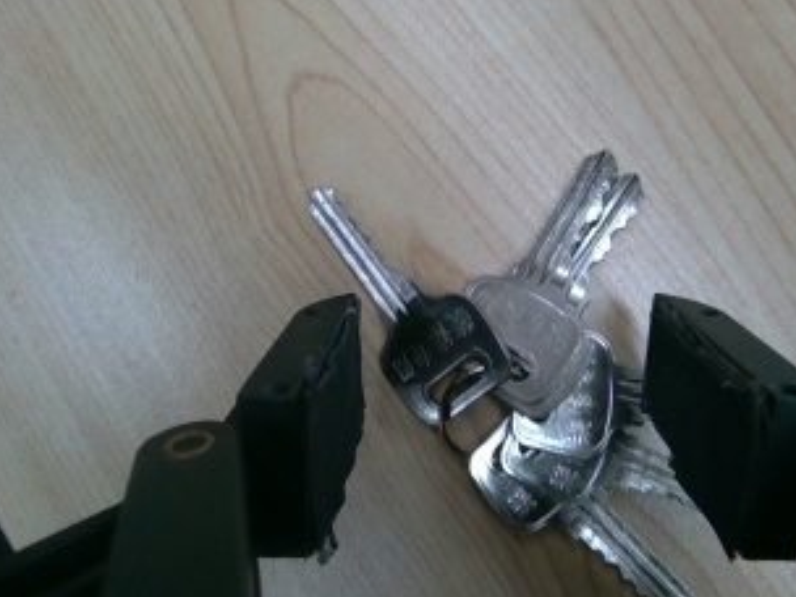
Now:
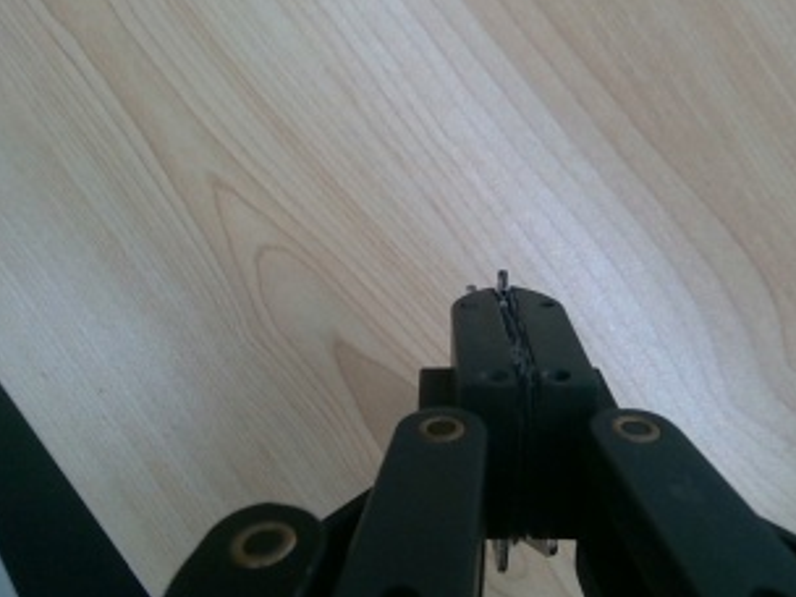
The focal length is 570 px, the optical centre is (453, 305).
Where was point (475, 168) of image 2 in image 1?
out of view
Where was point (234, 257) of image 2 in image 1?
[252, 89]
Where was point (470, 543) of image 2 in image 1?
on the gripper
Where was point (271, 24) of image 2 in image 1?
out of view
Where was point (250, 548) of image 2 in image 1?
on the gripper
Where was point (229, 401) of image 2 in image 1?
[224, 330]
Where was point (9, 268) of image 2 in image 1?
out of view
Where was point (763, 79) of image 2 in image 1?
out of view
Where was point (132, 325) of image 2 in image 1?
[73, 189]
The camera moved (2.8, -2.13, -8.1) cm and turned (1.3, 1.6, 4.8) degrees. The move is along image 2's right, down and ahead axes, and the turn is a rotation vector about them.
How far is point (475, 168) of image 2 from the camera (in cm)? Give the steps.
In image 1: out of view, so can't triangulate
Estimated depth ≈ 20.0 cm
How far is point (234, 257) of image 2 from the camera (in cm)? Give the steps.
In image 1: (252, 89)
Lens distortion: small
Corrected for the turn = (252, 89) rotated by (-1.3, -1.6, -4.8) degrees = (219, 120)
Parallax in y = 120 - 257 = -137 px
Pixels from centre = 120 - 305 = -185 px
Depth = (focal length * move down - pixels from centre * move ahead) / parallax = (570 * (-2.13) - (-185) * (-8.1)) / (-137) = (-1214.1 - 1498.5) / (-137) = -2712.6 / (-137) = 19.8 cm
